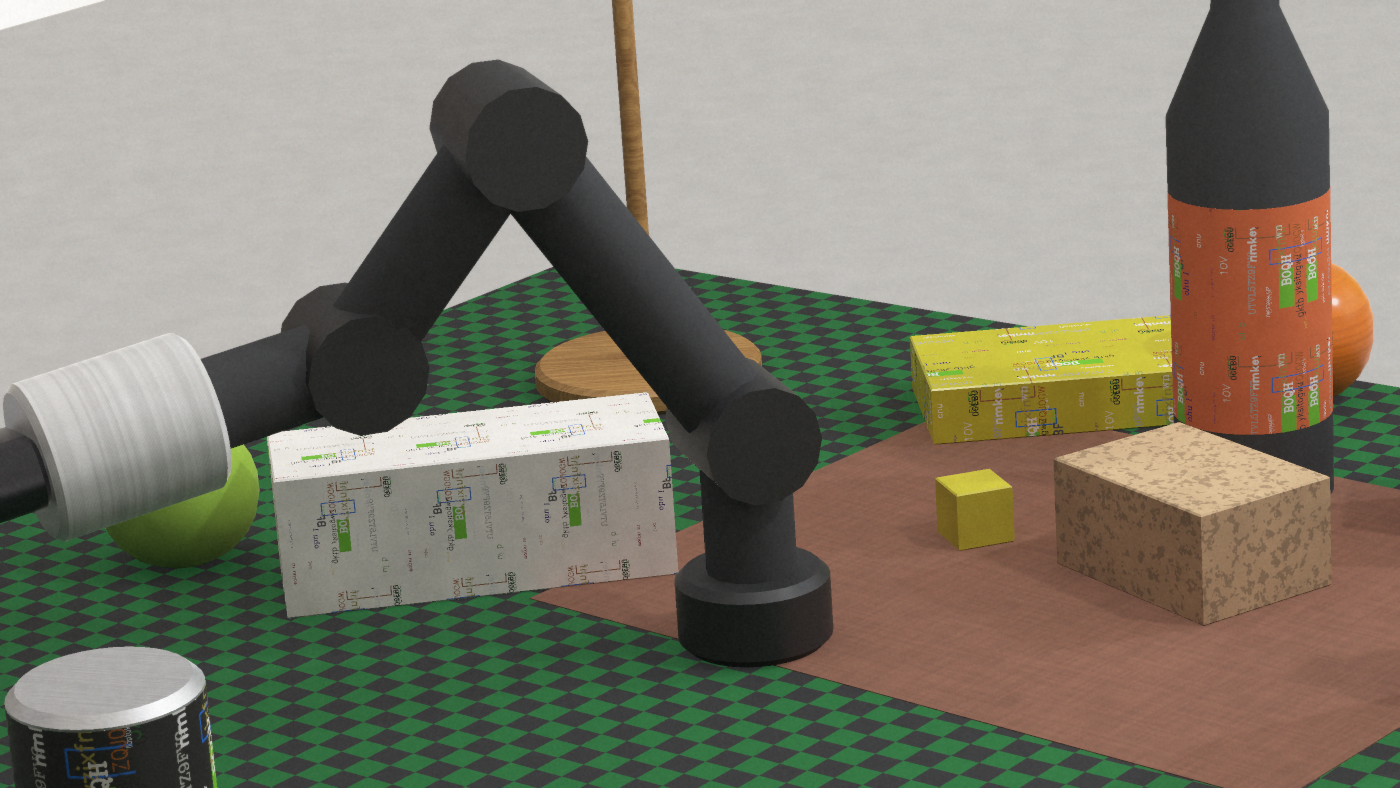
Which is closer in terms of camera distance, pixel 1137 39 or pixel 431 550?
pixel 431 550

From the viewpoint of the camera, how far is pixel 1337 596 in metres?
1.730

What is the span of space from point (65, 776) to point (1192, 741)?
1.539 ft

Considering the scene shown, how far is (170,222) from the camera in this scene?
568.7cm

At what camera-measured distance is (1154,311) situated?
4.962 metres

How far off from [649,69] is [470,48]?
1.288 feet

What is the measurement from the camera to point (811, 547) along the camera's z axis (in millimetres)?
1833

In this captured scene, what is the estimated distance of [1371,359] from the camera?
15.481ft

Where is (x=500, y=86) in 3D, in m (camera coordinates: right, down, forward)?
(-0.082, -0.127, 1.594)

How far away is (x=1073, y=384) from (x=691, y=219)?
3.579m

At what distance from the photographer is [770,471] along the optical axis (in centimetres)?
167.1

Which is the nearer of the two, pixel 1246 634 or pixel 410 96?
pixel 1246 634

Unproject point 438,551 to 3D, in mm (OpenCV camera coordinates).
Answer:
(-121, 73, 1788)

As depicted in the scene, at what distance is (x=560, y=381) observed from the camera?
2057mm

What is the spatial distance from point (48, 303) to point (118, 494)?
148.99 inches

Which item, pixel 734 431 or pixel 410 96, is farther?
pixel 410 96

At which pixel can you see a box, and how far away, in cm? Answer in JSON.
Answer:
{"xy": [473, 505], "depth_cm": 178.4}

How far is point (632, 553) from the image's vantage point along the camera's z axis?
1.802 metres
